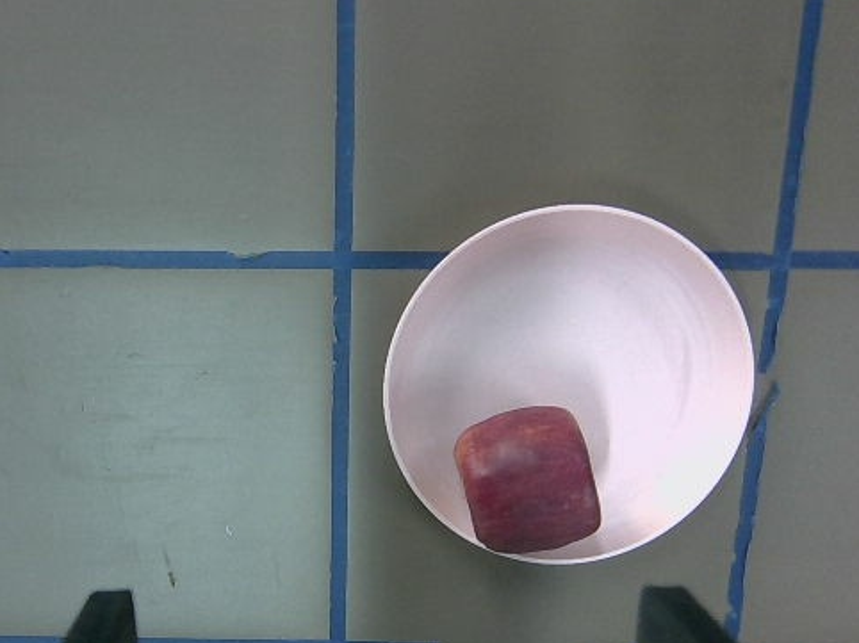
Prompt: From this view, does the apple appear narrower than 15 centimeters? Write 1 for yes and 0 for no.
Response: 1

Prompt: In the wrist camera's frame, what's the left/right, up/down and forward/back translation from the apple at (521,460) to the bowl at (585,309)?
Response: Right: 4.7 centimeters, then up: 8.0 centimeters, then forward: 5.1 centimeters

